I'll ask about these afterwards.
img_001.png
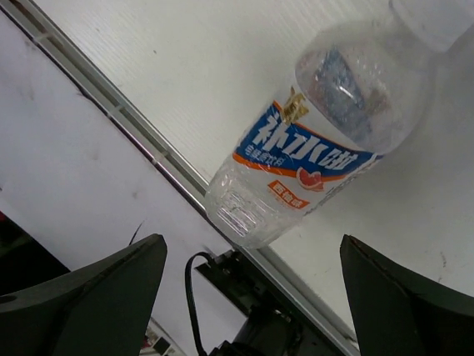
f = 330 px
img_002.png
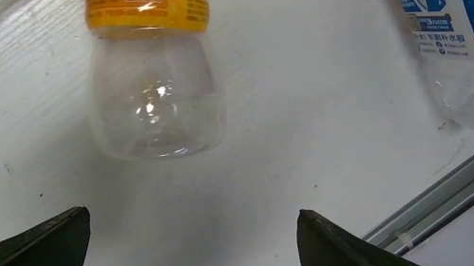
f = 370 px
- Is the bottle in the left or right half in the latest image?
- left
